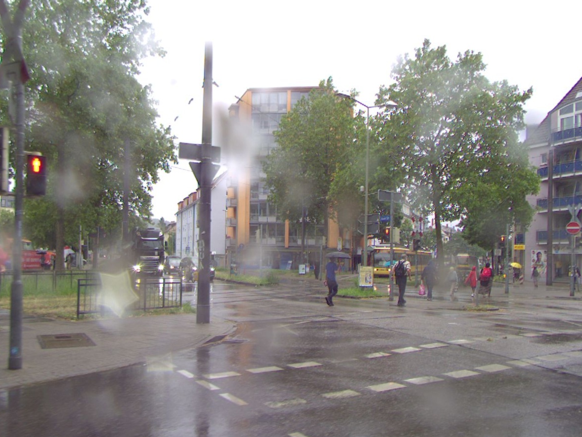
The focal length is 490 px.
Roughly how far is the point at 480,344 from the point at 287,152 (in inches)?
1514

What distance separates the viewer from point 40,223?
48.3 m

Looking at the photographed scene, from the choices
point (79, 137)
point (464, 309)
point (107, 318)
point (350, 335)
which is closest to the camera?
point (350, 335)

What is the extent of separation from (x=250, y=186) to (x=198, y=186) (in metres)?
52.1

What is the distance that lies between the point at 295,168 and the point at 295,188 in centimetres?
272

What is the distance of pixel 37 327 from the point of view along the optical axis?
9314 mm

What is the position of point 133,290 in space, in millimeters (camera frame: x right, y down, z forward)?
(-5984, 2616, 17690)

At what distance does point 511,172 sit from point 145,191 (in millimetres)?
24314

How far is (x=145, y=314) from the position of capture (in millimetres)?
12195

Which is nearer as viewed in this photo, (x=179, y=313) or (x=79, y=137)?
(x=179, y=313)

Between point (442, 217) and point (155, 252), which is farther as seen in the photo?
point (155, 252)

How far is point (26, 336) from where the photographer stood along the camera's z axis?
8366mm

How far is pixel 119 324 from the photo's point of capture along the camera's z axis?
1021cm

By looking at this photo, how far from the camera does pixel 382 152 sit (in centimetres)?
3309

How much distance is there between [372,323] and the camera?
1075 centimetres

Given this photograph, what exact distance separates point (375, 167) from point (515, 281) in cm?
1826

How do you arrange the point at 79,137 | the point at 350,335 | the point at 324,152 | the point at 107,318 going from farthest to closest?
1. the point at 324,152
2. the point at 79,137
3. the point at 107,318
4. the point at 350,335

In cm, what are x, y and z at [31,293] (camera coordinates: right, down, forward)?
(-939, 259, 1643)

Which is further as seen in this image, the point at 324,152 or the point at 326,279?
the point at 324,152

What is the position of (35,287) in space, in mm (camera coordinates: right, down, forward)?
(-9728, 2495, 17292)

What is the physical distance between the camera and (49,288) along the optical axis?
17.7 meters

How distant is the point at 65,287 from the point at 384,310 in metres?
12.4

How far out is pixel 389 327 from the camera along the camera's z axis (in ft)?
33.0
